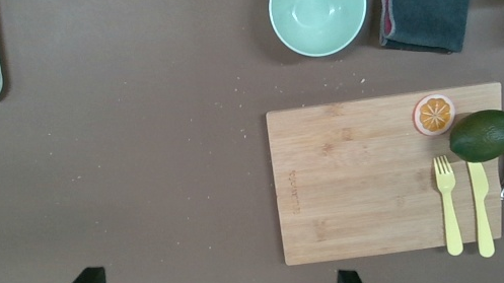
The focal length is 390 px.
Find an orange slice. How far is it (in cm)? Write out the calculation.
Location: (434, 114)
Edges: (414, 115), (454, 115)
Size in the image = 454 − 414 = 40 px
True size ≈ 5.6 cm
Depth = focal length × true size ÷ size in the image = 390 × 5.6 ÷ 40 = 54.6 cm
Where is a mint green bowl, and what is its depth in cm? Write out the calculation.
Location: (316, 2)
Edges: (269, 6), (365, 6)
Size in the image = 365 − 269 = 96 px
True size ≈ 11.9 cm
Depth = focal length × true size ÷ size in the image = 390 × 11.9 ÷ 96 = 48.3 cm
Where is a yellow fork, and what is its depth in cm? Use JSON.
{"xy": [445, 178], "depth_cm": 55.4}
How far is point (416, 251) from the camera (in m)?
0.602
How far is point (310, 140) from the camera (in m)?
0.556
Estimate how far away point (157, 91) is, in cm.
55.8
